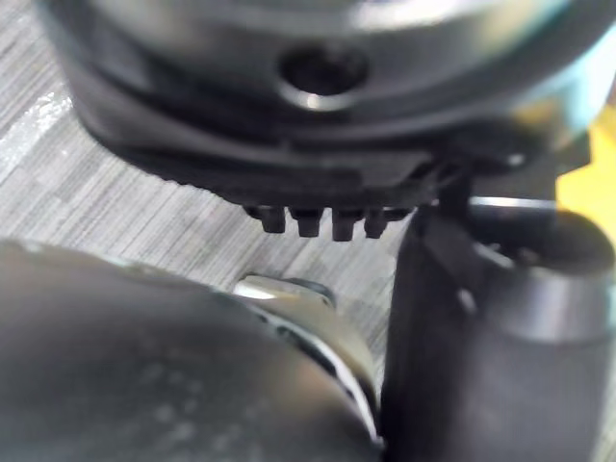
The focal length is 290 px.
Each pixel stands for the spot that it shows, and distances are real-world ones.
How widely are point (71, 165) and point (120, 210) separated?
137 millimetres

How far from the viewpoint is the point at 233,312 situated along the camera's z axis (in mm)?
80

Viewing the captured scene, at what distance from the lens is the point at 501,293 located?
0.130 ft

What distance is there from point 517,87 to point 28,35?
0.939 m

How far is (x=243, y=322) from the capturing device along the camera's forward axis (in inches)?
3.04

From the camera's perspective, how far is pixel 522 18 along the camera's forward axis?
0.039 m

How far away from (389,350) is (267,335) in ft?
0.113

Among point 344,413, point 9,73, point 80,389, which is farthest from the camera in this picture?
point 9,73

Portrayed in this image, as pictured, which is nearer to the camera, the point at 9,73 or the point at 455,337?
the point at 455,337

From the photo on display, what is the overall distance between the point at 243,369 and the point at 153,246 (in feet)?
2.142

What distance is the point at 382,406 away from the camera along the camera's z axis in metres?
0.065

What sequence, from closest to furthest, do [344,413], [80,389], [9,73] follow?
[80,389] → [344,413] → [9,73]

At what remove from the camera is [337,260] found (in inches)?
25.28

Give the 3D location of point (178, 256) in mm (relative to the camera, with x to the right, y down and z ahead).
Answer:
(-307, 22, 620)

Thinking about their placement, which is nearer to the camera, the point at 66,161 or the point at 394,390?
the point at 394,390

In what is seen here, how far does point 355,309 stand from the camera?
0.650m

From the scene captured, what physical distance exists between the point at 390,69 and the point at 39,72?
0.874m

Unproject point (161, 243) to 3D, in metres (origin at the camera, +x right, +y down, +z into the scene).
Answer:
(-0.342, -0.007, 0.616)

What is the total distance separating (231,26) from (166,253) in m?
0.664

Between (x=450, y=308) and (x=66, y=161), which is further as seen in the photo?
(x=66, y=161)

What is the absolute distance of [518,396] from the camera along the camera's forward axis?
0.129ft

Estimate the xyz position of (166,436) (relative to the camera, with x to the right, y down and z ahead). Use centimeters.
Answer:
(-2.2, 2.8, 4.2)

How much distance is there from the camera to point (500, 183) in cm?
4.8
